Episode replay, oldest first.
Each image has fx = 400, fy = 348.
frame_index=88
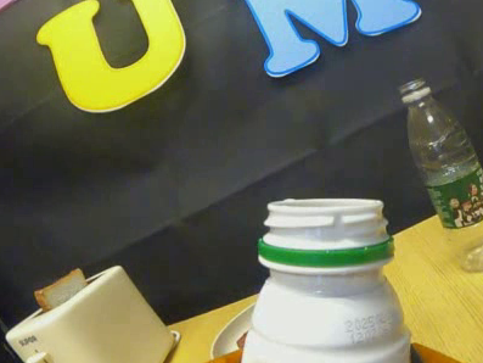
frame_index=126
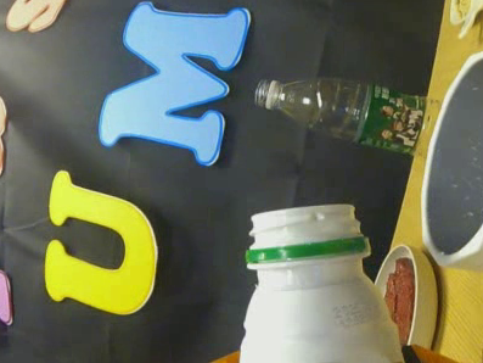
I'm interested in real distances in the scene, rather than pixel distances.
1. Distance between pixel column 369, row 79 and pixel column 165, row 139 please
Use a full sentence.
The Euclidean distance from pixel column 369, row 79 to pixel column 165, row 139 measures 401 mm.
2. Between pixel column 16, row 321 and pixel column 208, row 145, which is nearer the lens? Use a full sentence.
The nearer to the camera, of pixel column 208, row 145 and pixel column 16, row 321, is pixel column 208, row 145.
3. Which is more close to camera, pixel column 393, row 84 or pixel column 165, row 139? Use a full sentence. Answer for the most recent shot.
Of pixel column 393, row 84 and pixel column 165, row 139, the camera is closer to pixel column 393, row 84.
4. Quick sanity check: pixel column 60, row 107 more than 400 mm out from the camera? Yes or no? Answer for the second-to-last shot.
yes
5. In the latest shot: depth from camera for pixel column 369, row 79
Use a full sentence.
Relative to the camera, pixel column 369, row 79 sits at a depth of 667 mm.
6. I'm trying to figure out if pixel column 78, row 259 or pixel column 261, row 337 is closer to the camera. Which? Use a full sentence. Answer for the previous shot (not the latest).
Of pixel column 78, row 259 and pixel column 261, row 337, the one in front from the camera's view is pixel column 261, row 337.
